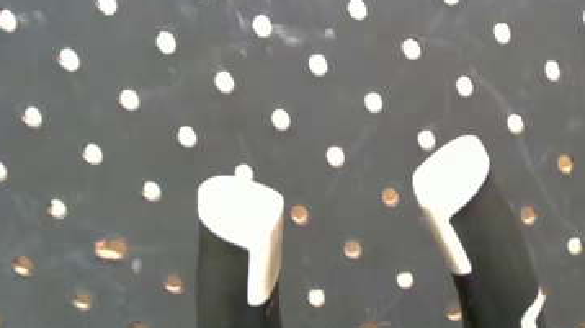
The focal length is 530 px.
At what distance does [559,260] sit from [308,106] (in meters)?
0.087

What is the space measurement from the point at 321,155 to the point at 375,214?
0.023 metres

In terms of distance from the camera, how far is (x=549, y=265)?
0.148m

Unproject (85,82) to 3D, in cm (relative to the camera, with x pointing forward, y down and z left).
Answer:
(14.7, -2.1, 5.3)

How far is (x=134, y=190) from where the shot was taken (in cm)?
15.0

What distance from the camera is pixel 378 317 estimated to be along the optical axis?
15.2cm

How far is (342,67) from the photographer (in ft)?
0.469

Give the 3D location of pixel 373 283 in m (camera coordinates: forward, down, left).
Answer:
(0.151, 0.034, -0.024)

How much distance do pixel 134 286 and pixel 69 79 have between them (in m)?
0.058

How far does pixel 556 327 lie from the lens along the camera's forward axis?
5.89 inches

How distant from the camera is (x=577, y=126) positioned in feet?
0.467

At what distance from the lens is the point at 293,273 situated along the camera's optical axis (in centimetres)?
15.2

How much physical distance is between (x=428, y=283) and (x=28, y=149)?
115 millimetres

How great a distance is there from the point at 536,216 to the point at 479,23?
0.058 m

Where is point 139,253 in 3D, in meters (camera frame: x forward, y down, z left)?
(0.153, 0.025, 0.041)

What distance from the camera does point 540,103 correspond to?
142 millimetres

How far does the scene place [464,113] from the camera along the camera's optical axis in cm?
14.3

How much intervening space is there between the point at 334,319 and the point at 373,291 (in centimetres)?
1.4
